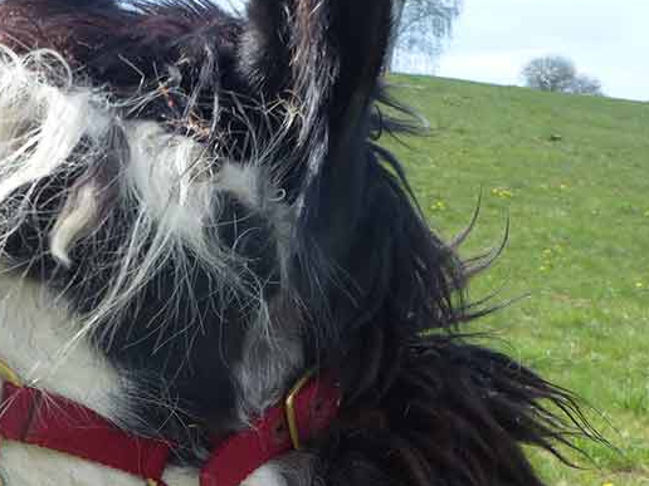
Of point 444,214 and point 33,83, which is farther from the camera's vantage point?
point 444,214

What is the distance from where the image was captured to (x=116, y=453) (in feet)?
4.97

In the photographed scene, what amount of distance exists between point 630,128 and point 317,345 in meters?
30.9

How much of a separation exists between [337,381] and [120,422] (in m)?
0.31

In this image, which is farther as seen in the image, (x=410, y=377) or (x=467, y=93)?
(x=467, y=93)

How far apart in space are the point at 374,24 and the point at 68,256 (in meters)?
0.44

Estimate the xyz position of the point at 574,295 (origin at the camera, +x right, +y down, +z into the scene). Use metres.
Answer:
(2.51, 0.55, 12.93)

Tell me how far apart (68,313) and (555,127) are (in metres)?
28.4

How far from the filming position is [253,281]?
1558 millimetres

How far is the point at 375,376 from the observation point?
1663 mm

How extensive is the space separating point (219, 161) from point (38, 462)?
44 centimetres

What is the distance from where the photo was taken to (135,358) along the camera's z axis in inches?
59.6

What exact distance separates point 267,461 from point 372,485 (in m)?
0.15

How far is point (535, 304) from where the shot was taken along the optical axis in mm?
12085

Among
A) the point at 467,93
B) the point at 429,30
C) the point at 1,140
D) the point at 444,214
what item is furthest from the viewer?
the point at 467,93

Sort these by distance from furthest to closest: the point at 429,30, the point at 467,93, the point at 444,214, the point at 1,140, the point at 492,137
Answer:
the point at 467,93
the point at 492,137
the point at 444,214
the point at 429,30
the point at 1,140

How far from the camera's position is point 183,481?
5.10ft

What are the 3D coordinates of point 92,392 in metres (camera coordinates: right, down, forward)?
(-0.29, 0.18, 1.50)

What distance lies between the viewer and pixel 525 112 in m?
31.3

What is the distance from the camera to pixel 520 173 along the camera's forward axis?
71.6 ft

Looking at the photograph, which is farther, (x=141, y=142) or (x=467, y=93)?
(x=467, y=93)

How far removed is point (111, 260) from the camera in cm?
147

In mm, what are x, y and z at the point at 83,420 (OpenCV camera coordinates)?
(-297, 218, 1499)
